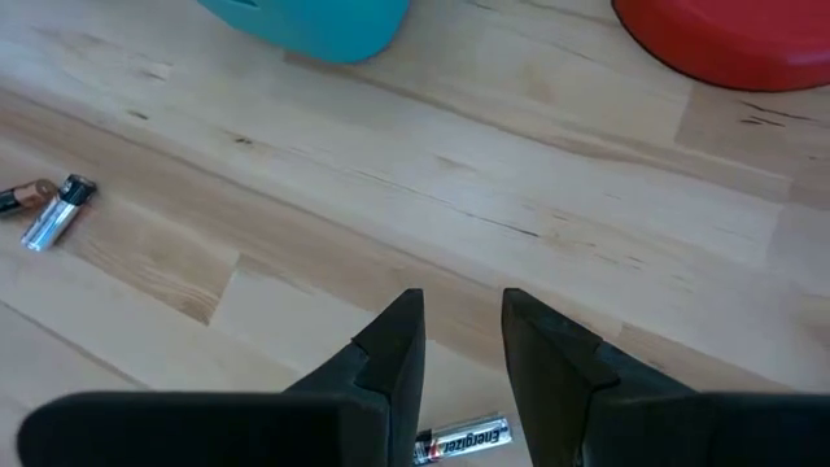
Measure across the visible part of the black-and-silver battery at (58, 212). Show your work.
Actual size ≈ 5.2 cm
Opposite edges: (30, 249), (85, 179)
Size in the image = sqrt((85 - 30)^2 + (249 - 179)^2) = 89 px
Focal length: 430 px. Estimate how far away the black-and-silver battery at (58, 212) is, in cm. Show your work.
Distance from the camera = focal length * actual size / size in the image = 430 * 5.2 / 89 = 25.1 cm
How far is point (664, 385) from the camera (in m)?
0.060
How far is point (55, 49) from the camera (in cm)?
28.3
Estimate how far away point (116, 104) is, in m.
0.265
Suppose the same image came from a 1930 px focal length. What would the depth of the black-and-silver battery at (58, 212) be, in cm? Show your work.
Distance from the camera = focal length * actual size / size in the image = 1930 * 5.2 / 89 = 112.8 cm
